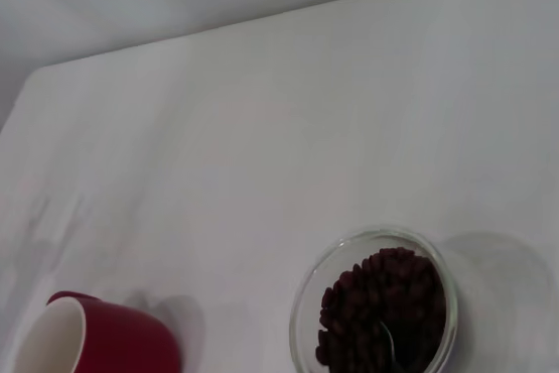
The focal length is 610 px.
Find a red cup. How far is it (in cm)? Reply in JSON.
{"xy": [89, 346], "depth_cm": 38.4}
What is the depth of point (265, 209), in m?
0.461
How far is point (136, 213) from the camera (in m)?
0.569
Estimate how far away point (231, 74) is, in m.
0.575
